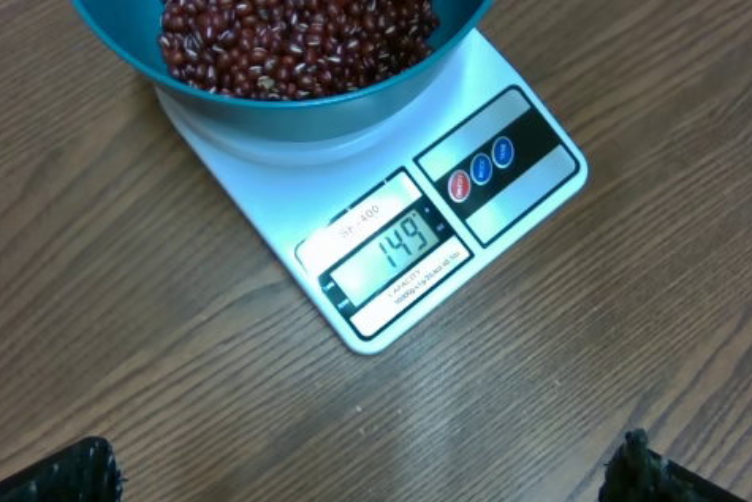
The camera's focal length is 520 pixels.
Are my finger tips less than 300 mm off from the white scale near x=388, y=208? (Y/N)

Y

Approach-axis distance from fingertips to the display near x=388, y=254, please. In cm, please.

About 15.5 cm, forward only.

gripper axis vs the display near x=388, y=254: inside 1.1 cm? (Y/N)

N

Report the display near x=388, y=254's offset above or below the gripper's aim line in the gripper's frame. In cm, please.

It's 2.1 cm down.

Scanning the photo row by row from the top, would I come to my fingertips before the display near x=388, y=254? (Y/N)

N.

